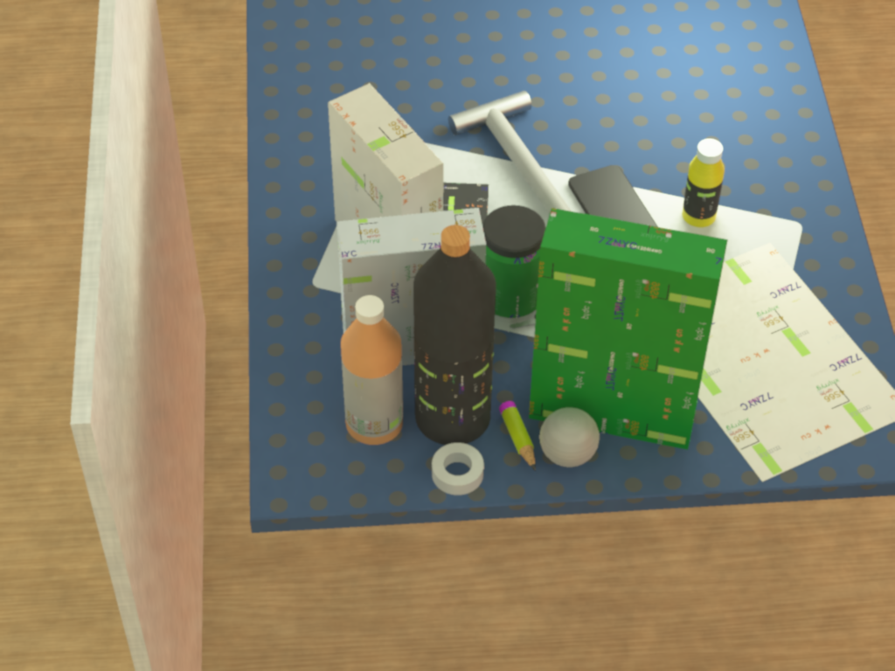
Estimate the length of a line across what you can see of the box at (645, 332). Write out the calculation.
Physical span ≈ 18.5 cm
Opposite edges: (536, 312), (707, 344)
Apparent span = sqrt((707 - 536)^2 + (344 - 312)^2) = 174 px
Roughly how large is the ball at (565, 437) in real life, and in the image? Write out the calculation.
Physical span ≈ 6.5 cm
Opposite edges: (540, 437), (599, 437)
Apparent span = 599 - 540 = 59 px
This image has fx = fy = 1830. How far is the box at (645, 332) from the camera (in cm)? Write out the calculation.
Distance from the camera = focal length * physical span / apparent span = 1830 * 18.5 / 174 = 194.6 cm
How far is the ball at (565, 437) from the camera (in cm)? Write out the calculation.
Distance from the camera = focal length * physical span / apparent span = 1830 * 6.5 / 59 = 201.6 cm
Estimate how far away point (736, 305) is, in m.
2.23
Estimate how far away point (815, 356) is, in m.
2.18
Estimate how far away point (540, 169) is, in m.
2.33
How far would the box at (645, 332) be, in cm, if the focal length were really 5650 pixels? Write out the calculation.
Distance from the camera = focal length * physical span / apparent span = 5650 * 18.5 / 174 = 600.7 cm
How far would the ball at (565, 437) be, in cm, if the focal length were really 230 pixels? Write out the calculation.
Distance from the camera = focal length * physical span / apparent span = 230 * 6.5 / 59 = 25.3 cm
